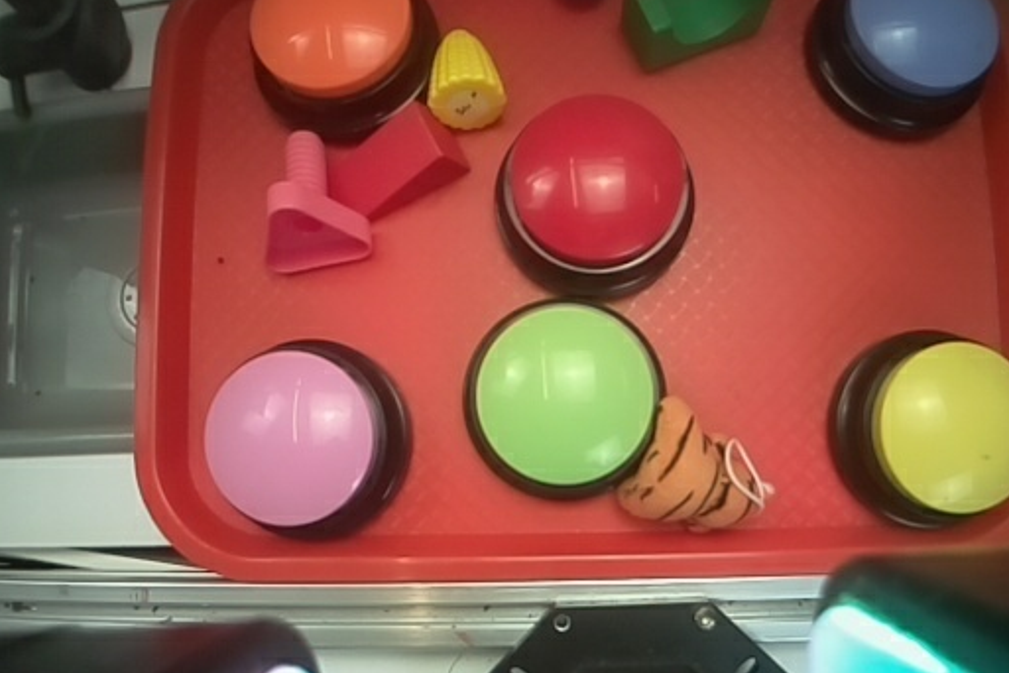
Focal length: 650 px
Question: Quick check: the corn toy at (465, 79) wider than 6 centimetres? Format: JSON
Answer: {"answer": false}

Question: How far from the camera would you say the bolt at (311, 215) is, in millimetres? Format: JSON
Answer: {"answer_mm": 256}

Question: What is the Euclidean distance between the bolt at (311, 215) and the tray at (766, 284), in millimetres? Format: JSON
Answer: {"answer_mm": 197}

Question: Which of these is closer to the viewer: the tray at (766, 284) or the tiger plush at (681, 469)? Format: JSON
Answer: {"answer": "tiger plush"}

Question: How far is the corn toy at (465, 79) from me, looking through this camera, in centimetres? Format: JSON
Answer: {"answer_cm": 26.3}

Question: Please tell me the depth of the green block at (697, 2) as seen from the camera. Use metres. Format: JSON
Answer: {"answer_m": 0.284}

